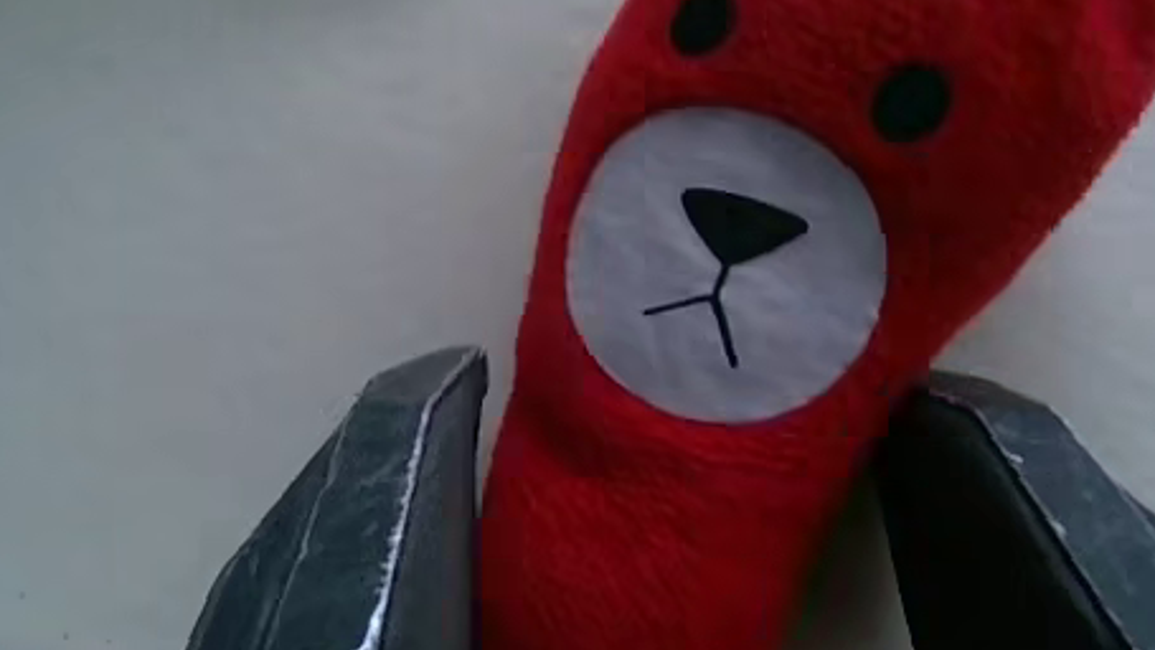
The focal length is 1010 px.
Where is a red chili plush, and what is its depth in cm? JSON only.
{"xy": [912, 8], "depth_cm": 7.8}
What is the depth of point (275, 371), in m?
0.117
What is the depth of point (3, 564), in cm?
11.6
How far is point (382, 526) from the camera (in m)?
0.068
